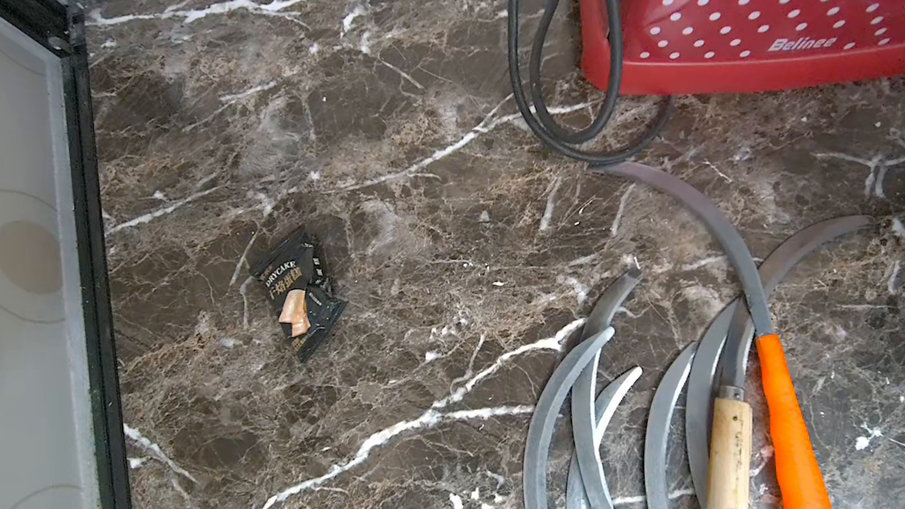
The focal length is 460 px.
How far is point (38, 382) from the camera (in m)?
0.353
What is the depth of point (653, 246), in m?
0.339
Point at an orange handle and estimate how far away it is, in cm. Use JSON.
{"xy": [807, 505], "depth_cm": 28.9}
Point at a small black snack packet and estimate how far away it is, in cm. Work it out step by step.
Location: (292, 274)
Endpoints: (278, 244), (324, 339)
Size in pixels = sqrt((324 - 278)^2 + (339 - 244)^2) = 106 px
Actual size: about 7.5 cm
Distance = focal length * actual size / size in pixels = 460 * 7.5 / 106 = 32.5 cm
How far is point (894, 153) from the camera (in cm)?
34.4
